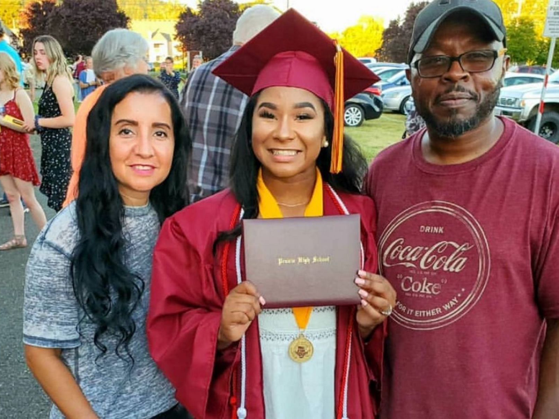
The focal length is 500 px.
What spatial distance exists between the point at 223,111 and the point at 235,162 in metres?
1.51

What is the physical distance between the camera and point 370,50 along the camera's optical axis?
225 feet

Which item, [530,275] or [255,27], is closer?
[530,275]

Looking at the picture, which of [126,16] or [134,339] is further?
[126,16]

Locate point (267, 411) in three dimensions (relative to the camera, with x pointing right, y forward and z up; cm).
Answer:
(-4, 160, -64)

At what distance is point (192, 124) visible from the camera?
11.0ft

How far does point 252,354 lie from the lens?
157 cm

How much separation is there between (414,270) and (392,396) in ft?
1.36

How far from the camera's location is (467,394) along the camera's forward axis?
1.47 m

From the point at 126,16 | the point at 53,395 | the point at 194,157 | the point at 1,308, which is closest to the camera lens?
the point at 53,395

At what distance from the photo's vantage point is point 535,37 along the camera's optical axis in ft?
99.3

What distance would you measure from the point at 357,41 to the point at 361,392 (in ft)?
243

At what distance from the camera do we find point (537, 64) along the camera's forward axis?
102 feet

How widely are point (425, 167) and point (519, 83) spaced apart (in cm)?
1693

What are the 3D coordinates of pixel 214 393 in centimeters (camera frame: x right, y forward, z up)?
(-21, 161, -59)

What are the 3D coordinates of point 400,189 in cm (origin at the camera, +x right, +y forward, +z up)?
(39, 162, 6)

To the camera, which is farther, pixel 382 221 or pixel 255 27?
pixel 255 27

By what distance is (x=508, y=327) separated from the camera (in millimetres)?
1460

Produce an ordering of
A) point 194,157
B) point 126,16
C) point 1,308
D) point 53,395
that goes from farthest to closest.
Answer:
point 126,16, point 1,308, point 194,157, point 53,395

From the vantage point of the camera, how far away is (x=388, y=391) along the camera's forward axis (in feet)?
5.36

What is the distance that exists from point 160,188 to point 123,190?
154 millimetres

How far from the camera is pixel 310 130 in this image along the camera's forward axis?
168cm

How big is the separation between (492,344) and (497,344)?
0.04ft
